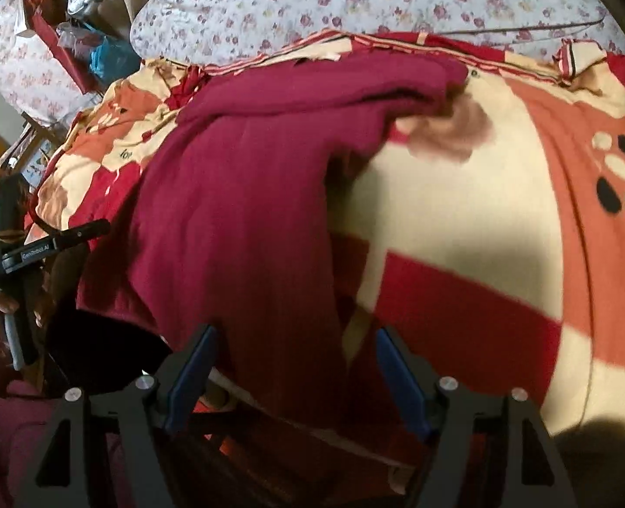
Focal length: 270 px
Q1. Checking: how far is point (308, 245) from my camera right now?
A1. That's 6.2 in.

Q2. Checking: how far is point (390, 197) from my camera right now?
A2. That's 6.7 in.

Q3. Checking: how far is point (361, 339) from my camera right now?
A3. That's 5.7 in.

Q4. Checking: how far is point (160, 216) from my camera right now?
A4. That's 9.8 in.

Q5. Checking: how far is point (364, 214) from my camera right now?
A5. That's 6.7 in.

Q6. Checking: how far is point (285, 188) from my camera right now?
A6. That's 7.3 in.

Q7. Report the depth value at point (305, 333).
A7. That's 5.7 in.

